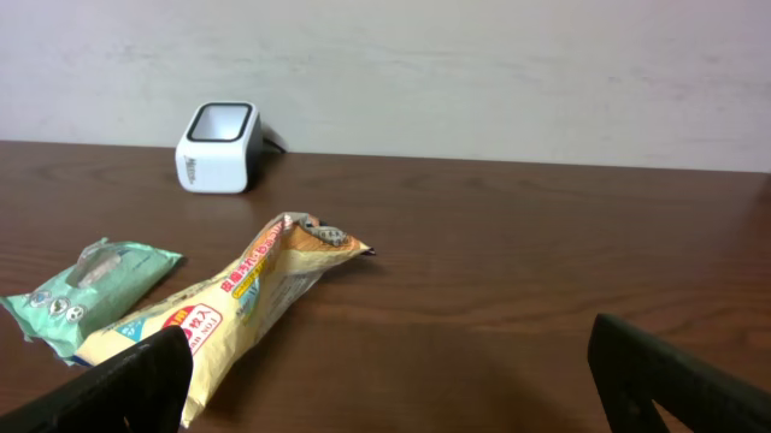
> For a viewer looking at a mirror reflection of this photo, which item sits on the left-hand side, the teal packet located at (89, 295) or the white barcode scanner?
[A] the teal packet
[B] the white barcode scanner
B
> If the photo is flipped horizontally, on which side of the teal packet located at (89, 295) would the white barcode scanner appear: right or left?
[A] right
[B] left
B
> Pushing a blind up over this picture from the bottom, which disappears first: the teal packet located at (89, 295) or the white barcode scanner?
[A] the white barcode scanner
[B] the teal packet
B
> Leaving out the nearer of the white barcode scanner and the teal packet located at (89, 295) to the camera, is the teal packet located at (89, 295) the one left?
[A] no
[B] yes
A
